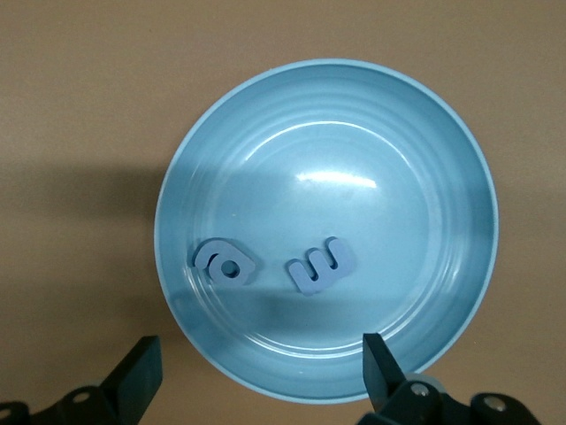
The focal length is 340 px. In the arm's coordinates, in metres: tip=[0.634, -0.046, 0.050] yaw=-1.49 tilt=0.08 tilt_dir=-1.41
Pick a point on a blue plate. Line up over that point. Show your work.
Blue plate: at (323, 150)
Going straight down, the gripper lands at: (260, 302)
Error right in the image ~ 0.040 m
Error up in the image ~ 0.092 m
Image right, in the arm's axes = (cos(yaw), sin(yaw)) = (cos(-1.49), sin(-1.49)) = (0.081, -0.997)
Image up, in the arm's axes = (-sin(yaw), cos(yaw)) = (0.997, 0.081)
Move = error right * image right + error up * image up = 0.040 * (0.081, -0.997) + 0.092 * (0.997, 0.081) = (0.095, -0.032) m
Target = tip + move = (0.634, -0.046) + (0.095, -0.032) = (0.729, -0.078) m
Distance to move = sqrt(0.095**2 + (-0.032)**2) = 0.100 m
Lined up before the move (within 0.02 m)? 0.100 >= 0.02, so no
